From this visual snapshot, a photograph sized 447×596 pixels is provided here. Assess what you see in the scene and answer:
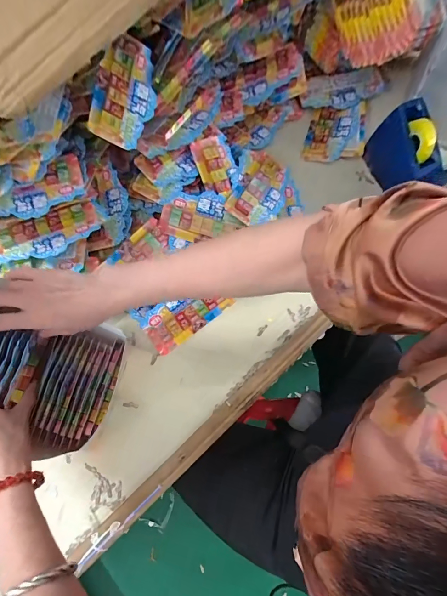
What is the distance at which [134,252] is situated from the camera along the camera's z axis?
1.603ft

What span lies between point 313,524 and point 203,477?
270 mm

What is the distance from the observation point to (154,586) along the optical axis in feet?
2.44

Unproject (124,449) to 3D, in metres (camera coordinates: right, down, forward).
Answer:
(-0.141, 0.217, 0.393)

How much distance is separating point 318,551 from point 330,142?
626 millimetres

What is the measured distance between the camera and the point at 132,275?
12.52 inches

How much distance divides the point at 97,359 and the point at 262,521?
356 millimetres

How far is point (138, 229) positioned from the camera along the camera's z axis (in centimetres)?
52.6

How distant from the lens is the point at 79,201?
46.0 centimetres

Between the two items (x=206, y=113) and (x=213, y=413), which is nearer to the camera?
(x=213, y=413)

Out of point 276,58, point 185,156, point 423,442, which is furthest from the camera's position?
point 276,58

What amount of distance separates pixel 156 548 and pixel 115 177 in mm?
1003

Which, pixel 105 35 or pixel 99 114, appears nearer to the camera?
pixel 105 35

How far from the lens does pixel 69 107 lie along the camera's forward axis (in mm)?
444

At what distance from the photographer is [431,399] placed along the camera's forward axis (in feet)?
0.72

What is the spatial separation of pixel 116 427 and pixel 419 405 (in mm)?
357

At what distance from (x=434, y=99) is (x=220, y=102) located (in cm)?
32.6

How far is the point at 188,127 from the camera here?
55.9 cm

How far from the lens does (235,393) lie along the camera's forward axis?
1.436 feet

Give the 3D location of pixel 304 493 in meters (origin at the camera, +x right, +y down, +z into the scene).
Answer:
(0.082, 0.203, 0.295)

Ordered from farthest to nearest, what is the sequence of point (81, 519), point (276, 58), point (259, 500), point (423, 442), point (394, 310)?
1. point (276, 58)
2. point (259, 500)
3. point (81, 519)
4. point (394, 310)
5. point (423, 442)

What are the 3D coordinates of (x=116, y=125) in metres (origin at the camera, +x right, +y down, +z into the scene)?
(-0.147, -0.212, 0.466)

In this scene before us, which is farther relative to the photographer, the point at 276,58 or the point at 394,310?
the point at 276,58
